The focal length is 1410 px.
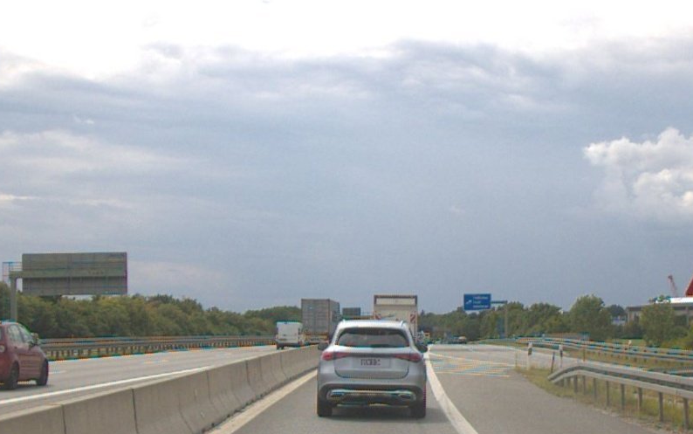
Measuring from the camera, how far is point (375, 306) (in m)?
70.6

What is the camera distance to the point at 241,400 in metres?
26.2

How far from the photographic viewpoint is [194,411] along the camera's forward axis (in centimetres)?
2020

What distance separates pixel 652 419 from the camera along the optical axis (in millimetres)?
23761

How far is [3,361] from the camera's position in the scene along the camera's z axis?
32.5 m

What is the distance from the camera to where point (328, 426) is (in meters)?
21.5

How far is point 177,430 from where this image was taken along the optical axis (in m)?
17.9
